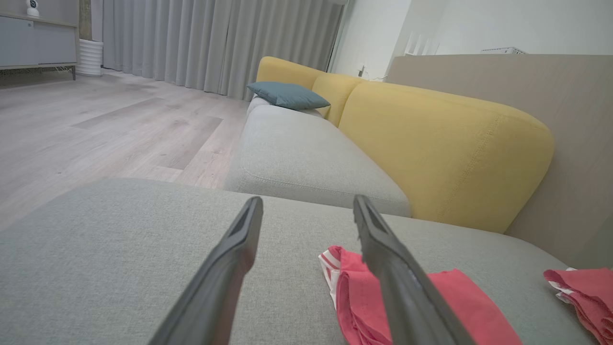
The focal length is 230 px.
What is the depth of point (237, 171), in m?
0.641
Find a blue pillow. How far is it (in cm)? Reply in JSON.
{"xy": [284, 95], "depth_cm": 162.0}
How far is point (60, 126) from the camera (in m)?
1.258
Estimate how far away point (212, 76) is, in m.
3.333
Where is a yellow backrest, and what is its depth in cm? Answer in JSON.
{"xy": [460, 147], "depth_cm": 64.9}
